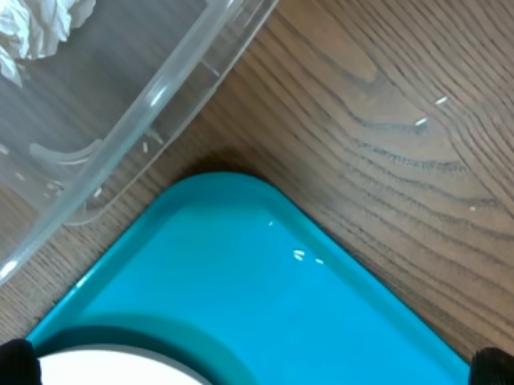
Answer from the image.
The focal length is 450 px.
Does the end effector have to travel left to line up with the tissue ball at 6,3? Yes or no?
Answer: yes
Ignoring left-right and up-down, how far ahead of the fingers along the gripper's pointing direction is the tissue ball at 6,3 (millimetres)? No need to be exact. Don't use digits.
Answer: one hundred thirty-six millimetres
